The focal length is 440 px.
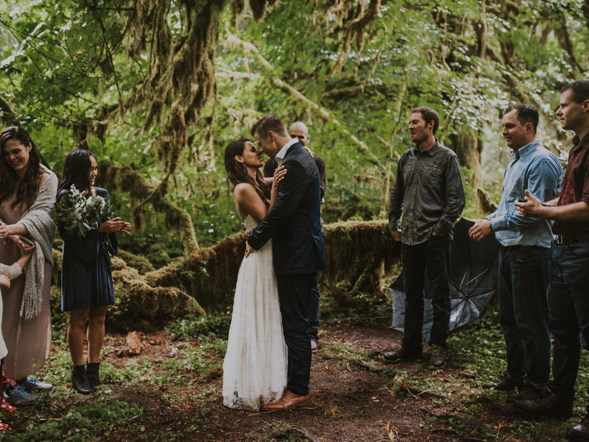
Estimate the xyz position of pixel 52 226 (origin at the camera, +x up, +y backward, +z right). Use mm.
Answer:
(-50, -3691, -2080)

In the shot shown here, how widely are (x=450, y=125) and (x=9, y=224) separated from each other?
7.82 meters

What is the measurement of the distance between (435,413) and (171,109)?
5.17m

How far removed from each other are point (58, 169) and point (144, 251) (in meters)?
1.97

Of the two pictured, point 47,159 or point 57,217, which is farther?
point 47,159

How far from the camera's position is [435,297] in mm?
4486

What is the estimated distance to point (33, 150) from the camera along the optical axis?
12.0 ft

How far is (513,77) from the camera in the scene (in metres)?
9.06

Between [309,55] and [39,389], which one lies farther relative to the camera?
[309,55]

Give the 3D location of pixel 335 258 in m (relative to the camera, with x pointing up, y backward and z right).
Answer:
(-0.54, -6.35, 0.59)

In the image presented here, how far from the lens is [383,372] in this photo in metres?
4.23

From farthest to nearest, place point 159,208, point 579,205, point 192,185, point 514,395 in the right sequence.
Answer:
1. point 192,185
2. point 159,208
3. point 514,395
4. point 579,205

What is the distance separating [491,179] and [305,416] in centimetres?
1743

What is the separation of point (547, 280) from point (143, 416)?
3.26 m

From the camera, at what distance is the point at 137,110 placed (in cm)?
721

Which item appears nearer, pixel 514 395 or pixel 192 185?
pixel 514 395

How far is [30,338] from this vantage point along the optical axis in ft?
11.8

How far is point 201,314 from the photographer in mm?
5943

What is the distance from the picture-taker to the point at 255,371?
335cm

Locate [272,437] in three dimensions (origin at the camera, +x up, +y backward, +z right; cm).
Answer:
(-142, -285, -15)

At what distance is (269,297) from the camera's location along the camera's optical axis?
3459 mm

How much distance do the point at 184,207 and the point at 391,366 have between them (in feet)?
17.6

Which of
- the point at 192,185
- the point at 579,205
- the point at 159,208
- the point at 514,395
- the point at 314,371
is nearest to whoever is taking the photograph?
the point at 579,205
